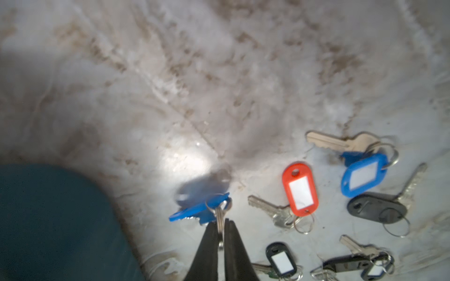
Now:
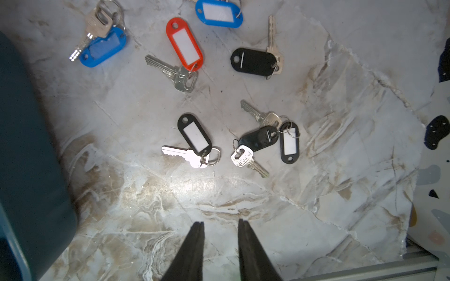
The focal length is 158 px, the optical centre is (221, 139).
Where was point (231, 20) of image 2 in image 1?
[373, 177]
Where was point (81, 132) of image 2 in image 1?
[165, 250]
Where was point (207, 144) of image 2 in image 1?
[291, 267]
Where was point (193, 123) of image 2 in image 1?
[282, 252]
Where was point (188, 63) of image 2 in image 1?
[297, 208]
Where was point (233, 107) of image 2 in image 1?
[331, 239]
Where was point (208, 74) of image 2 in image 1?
[315, 213]
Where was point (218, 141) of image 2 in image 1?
[302, 261]
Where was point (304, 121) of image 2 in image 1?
[402, 252]
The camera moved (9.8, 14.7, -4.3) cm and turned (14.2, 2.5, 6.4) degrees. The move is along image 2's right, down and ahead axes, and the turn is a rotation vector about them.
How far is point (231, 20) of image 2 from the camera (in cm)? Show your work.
Same point in image 1: (373, 177)
Lens distortion: small, but non-square pixels can throw off triangulation
Estimated depth ≈ 15.1 cm
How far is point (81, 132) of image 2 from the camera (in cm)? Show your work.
Same point in image 1: (165, 250)
Lens distortion: small, but non-square pixels can throw off triangulation
Estimated depth ≈ 16.4 cm
